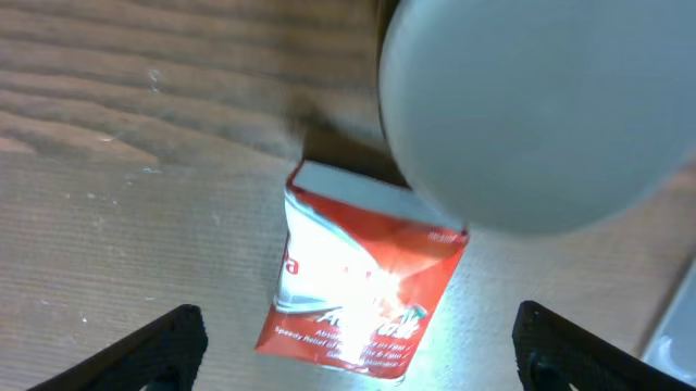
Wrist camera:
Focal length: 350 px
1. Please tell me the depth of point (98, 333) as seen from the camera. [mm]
207 mm
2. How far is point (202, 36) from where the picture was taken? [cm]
13.7 cm
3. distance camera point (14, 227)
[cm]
18.2 cm
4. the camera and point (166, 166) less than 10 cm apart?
no
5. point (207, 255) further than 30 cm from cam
no
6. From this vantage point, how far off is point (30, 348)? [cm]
21.7 cm
